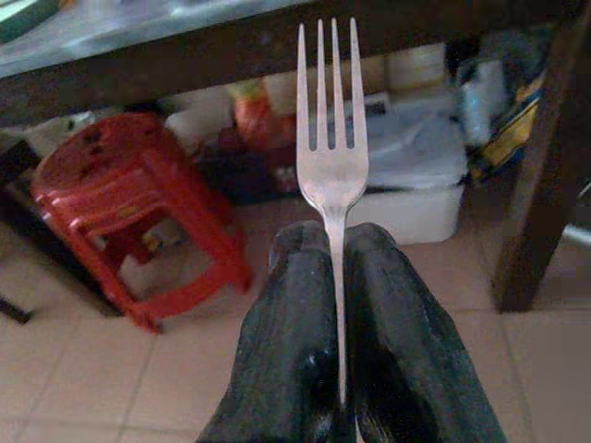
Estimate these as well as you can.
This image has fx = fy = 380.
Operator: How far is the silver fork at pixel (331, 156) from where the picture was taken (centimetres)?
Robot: 11.2 centimetres.
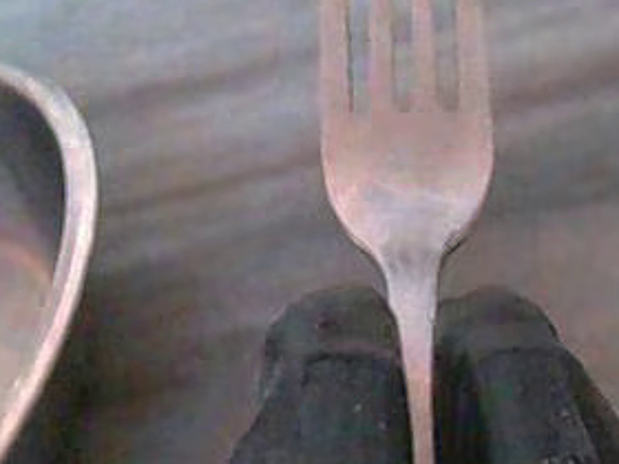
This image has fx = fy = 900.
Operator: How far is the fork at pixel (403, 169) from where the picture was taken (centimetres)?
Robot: 12.4 centimetres.
